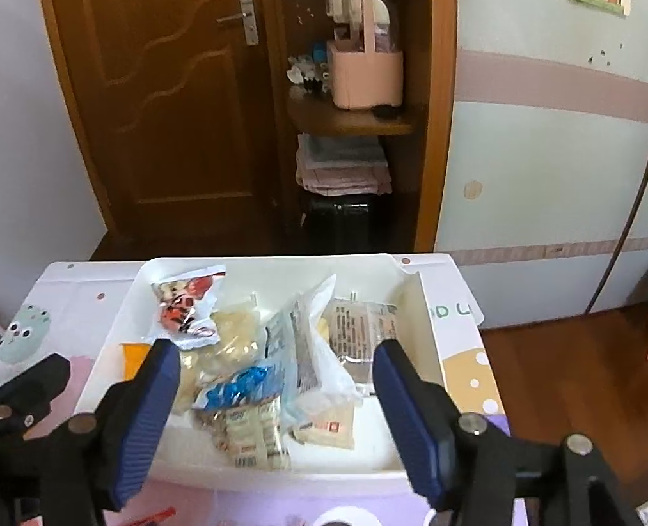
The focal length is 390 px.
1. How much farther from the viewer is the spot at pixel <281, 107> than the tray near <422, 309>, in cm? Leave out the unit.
96.0
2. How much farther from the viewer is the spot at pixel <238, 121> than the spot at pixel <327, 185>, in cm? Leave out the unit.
25.6
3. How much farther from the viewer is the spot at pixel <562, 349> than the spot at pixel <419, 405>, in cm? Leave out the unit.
110.7
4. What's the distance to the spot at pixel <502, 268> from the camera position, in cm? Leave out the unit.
108.7
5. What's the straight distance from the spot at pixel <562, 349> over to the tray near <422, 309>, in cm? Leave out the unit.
115.7
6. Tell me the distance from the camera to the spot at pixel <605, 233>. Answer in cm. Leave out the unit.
102.4
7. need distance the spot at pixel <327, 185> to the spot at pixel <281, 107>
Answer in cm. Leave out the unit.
42.8
